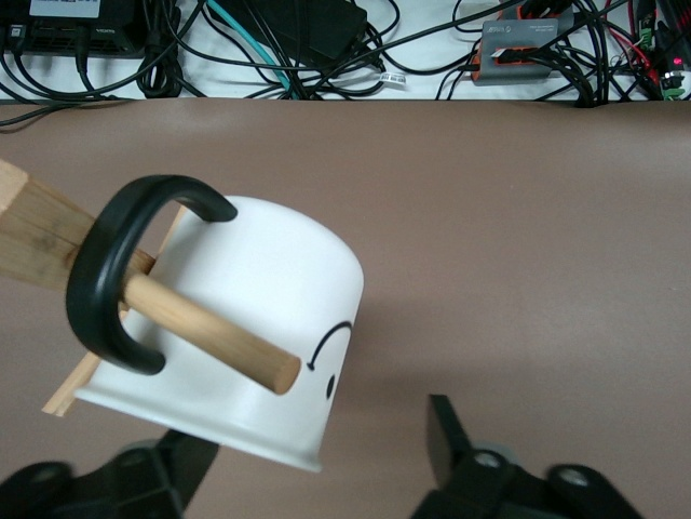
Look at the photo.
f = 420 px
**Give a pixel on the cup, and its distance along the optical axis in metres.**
(260, 292), 0.138 m

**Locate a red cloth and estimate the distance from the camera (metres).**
The camera can't see the red cloth from here.

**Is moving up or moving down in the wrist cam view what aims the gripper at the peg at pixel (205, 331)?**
up

